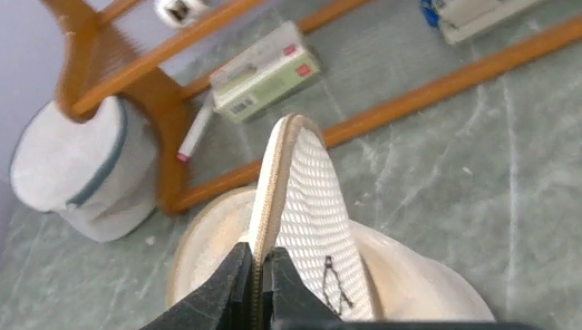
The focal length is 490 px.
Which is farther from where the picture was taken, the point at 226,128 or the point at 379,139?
the point at 226,128

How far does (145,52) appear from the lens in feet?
1.44

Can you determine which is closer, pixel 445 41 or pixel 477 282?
pixel 477 282

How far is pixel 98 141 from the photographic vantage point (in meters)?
0.51

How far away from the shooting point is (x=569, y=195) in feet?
1.08

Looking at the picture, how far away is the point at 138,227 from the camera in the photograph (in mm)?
573

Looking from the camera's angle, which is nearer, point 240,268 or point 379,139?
point 240,268

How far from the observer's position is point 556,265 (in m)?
0.31

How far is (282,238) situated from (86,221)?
1.462 ft

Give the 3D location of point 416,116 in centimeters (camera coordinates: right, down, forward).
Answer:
(11.1, -4.2, 43.4)

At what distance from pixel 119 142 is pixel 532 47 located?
384 millimetres

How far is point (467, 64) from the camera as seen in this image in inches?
16.99

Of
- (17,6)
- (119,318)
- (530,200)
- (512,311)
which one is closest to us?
(512,311)

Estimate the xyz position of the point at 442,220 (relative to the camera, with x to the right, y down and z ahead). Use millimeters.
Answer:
(116, 43, 371)

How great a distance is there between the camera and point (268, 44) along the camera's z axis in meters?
0.52

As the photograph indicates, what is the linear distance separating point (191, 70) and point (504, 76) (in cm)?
42.1

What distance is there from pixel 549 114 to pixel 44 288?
24.19 inches

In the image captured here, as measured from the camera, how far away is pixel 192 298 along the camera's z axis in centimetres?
9.8

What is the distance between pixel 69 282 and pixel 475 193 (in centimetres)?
49.5

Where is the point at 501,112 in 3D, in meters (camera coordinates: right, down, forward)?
(0.167, -0.042, 0.391)

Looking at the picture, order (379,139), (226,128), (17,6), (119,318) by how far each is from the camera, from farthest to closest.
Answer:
(17,6), (226,128), (119,318), (379,139)

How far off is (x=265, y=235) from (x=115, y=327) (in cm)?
44.3

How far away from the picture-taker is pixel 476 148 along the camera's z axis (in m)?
0.39
